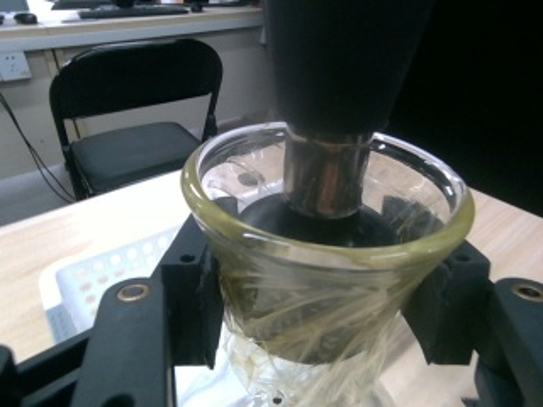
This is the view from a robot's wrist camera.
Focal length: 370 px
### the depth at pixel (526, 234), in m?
0.437 metres

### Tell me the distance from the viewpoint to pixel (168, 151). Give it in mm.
1126 millimetres

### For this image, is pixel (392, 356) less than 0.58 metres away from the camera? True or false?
true

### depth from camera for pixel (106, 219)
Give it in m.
0.467 metres

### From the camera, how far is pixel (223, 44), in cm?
177.5 centimetres

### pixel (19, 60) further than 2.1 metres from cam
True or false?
false

